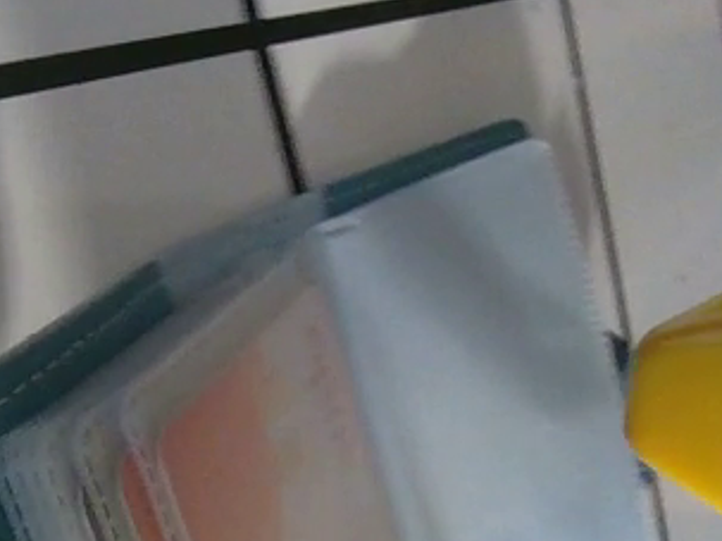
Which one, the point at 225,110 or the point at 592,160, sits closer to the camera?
the point at 225,110

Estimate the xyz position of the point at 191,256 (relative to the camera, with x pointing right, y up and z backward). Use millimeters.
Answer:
(-23, 2, -129)

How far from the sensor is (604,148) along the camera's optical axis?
0.231 m

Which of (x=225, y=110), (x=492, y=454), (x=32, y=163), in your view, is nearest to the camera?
(x=32, y=163)

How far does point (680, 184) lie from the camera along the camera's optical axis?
26.5 cm

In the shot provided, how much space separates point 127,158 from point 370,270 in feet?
0.161

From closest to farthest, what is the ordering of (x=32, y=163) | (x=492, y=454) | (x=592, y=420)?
(x=32, y=163) → (x=492, y=454) → (x=592, y=420)

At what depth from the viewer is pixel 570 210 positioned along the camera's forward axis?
0.216 metres

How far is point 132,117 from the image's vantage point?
0.124m

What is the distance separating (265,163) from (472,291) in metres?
0.054

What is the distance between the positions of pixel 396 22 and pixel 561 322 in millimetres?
71

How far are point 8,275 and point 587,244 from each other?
14.6 centimetres

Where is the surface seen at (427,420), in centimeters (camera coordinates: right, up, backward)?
(1.1, -2.6, -16.6)

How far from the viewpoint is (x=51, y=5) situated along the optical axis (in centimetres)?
11.6

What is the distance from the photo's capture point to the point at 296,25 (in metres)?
0.151

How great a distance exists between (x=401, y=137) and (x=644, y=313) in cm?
10.3

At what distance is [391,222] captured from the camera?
16.3cm

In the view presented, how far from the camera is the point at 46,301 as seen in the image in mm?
111

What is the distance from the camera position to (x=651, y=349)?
12.5 cm

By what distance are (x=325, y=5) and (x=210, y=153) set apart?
0.038m

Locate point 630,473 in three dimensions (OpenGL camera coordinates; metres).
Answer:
(0.060, -0.046, -0.215)

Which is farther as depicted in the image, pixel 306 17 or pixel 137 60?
pixel 306 17

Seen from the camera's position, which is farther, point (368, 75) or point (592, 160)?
point (592, 160)
